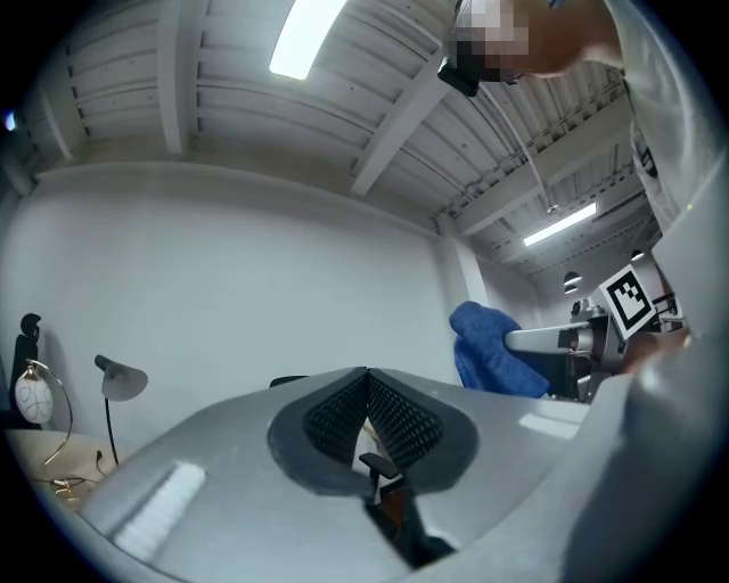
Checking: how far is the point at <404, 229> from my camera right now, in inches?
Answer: The point at <404, 229> sits about 99.4 inches away.
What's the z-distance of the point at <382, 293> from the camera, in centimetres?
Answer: The camera is 185.9 centimetres from the point at <382, 293>.
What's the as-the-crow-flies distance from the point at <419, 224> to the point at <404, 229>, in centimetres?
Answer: It's about 27.7 centimetres.
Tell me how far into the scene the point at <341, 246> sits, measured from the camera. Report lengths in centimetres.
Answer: 185.2 centimetres from the camera.
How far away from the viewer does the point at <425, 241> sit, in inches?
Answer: 104.9 inches from the camera.
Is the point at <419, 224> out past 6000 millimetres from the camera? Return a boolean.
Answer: False
